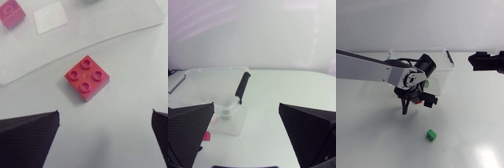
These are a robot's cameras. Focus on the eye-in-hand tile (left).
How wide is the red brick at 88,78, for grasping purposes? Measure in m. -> The red brick at 88,78 measures 0.03 meters across.
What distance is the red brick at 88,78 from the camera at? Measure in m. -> The distance from the camera to the red brick at 88,78 is 0.16 meters.
